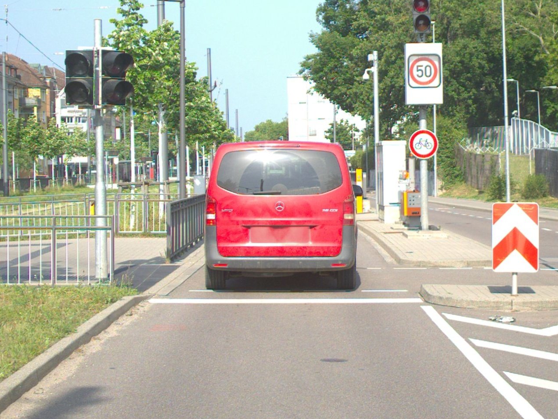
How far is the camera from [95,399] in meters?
9.82

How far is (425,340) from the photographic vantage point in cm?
1324

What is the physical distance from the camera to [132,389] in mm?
10345

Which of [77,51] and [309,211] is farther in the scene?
[77,51]

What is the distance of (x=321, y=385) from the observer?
10628 millimetres

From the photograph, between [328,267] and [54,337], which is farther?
[328,267]

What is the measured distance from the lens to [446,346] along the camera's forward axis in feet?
42.4

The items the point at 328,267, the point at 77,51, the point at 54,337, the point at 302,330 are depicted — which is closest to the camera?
the point at 54,337

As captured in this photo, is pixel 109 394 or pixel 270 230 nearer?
pixel 109 394

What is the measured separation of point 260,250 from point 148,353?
5166 mm

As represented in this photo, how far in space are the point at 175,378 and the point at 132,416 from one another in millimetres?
1781

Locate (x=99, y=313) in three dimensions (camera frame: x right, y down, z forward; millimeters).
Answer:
(-1768, 1016, 14778)

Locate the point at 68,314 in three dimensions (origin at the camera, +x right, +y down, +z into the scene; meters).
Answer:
(-2.07, 1.02, 14.80)

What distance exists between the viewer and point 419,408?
379 inches

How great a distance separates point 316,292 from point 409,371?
6.90 m

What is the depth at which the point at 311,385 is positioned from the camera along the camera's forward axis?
35.0 feet

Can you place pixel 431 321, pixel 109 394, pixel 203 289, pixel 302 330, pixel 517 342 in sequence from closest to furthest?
pixel 109 394 → pixel 517 342 → pixel 302 330 → pixel 431 321 → pixel 203 289

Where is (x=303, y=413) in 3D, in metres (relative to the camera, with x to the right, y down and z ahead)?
(0.15, 1.26, 9.35)

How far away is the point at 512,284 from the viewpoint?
19945mm

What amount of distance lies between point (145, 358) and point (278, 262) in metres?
5.44

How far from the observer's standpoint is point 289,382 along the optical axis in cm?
1075

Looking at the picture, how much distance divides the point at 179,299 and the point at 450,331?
14.3 feet

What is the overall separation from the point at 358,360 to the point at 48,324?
3335mm
